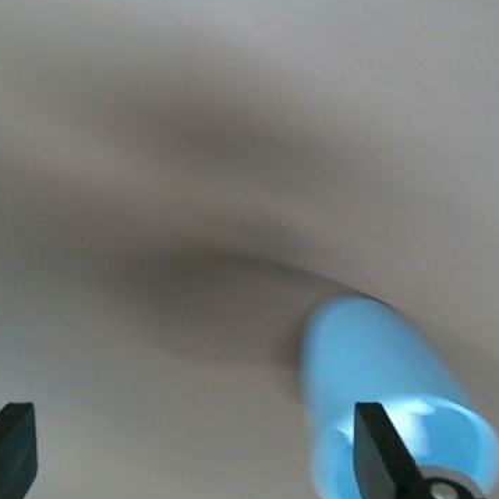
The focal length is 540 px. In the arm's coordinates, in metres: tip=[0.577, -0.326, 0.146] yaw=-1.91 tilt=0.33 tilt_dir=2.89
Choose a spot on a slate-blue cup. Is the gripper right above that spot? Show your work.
Slate-blue cup: at (367, 356)
Going straight down, the gripper lands at: (202, 212)
Error right in the picture ≈ 0.078 m
Error up in the picture ≈ -0.048 m
Picture right, in the arm's axes = (cos(yaw), sin(yaw)) = (cos(-1.91), sin(-1.91)) = (-0.333, -0.943)
Picture up, in the arm's axes = (-sin(yaw), cos(yaw)) = (0.943, -0.333)
Move = error right * picture right + error up * picture up = 0.078 * (-0.333, -0.943) + (-0.048) * (0.943, -0.333) = (-0.071, -0.058) m
New position = tip + move = (0.577, -0.326) + (-0.071, -0.058) = (0.506, -0.384) m
Length of the move = sqrt((-0.071)^2 + (-0.058)^2) = 0.092 m
Lined up (within 0.02 m)? 0.092 >= 0.02, so no
